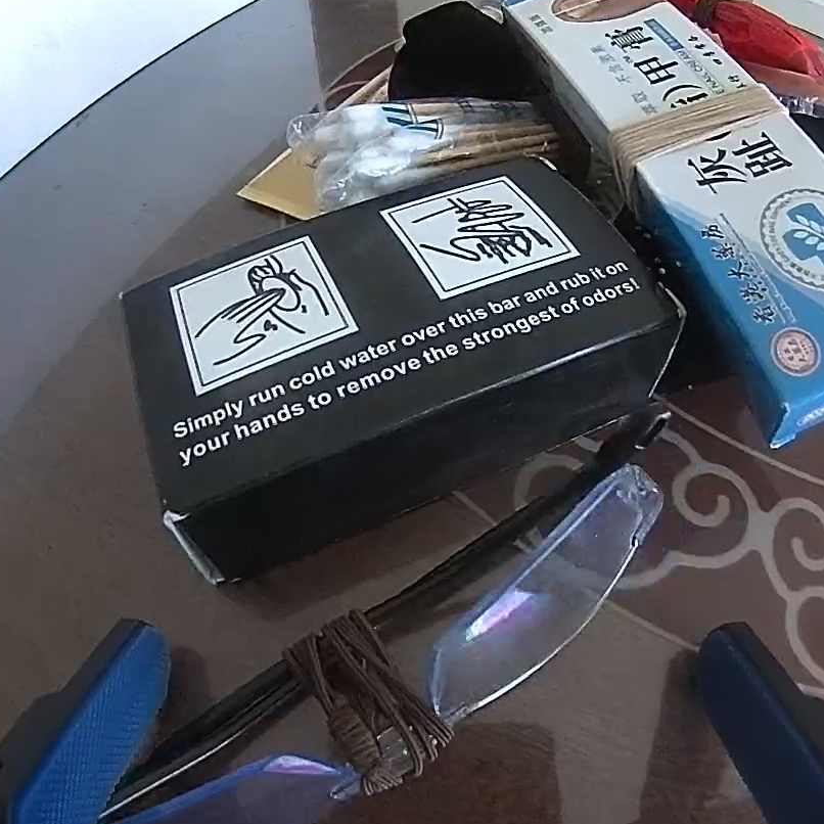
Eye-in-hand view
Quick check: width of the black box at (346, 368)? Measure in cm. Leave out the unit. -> 6.3
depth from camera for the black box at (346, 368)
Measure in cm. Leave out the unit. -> 10.7
